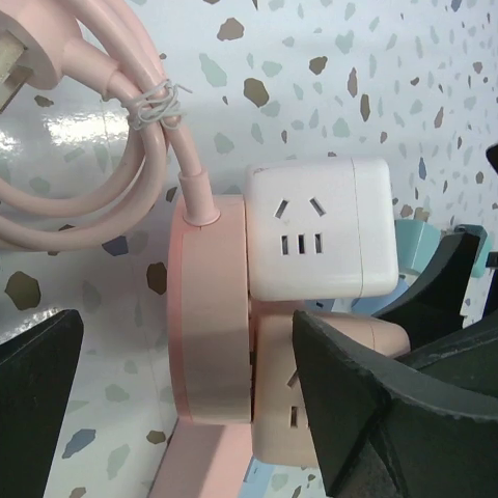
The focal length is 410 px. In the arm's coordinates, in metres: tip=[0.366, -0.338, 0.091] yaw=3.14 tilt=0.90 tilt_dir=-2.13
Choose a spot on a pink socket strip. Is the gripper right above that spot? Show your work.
Pink socket strip: at (126, 73)
Spot straight below the gripper: (185, 319)
Error right in the picture ~ -0.028 m
Error up in the picture ~ 0.077 m
Picture right, in the arm's axes = (cos(yaw), sin(yaw)) = (cos(3.14), sin(3.14)) = (-1.000, 0.002)
Picture up, in the arm's axes = (-sin(yaw), cos(yaw)) = (-0.002, -1.000)
Move = error right * picture right + error up * picture up = -0.028 * (-1.000, 0.002) + 0.077 * (-0.002, -1.000) = (0.028, -0.077) m
New position = tip + move = (0.366, -0.338) + (0.028, -0.077) = (0.394, -0.415) m
Length of the move = sqrt(0.028**2 + (-0.077)**2) = 0.082 m
Lined up (within 0.02 m)? 0.082 >= 0.02, so no
